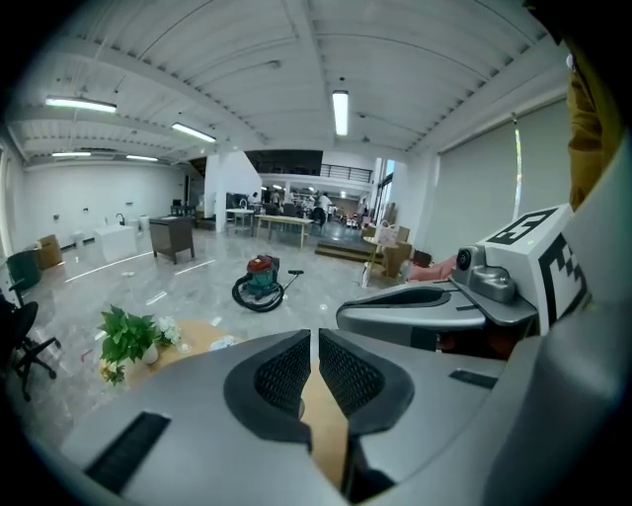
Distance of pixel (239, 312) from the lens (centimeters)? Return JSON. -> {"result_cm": 141.2}
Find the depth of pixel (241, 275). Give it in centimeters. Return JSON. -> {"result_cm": 215.1}
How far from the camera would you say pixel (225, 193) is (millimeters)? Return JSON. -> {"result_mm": 4425}
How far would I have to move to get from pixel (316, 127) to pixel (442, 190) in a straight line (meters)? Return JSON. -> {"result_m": 2.937}
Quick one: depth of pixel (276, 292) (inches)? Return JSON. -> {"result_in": 72.1}
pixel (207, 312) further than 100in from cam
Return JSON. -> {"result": false}
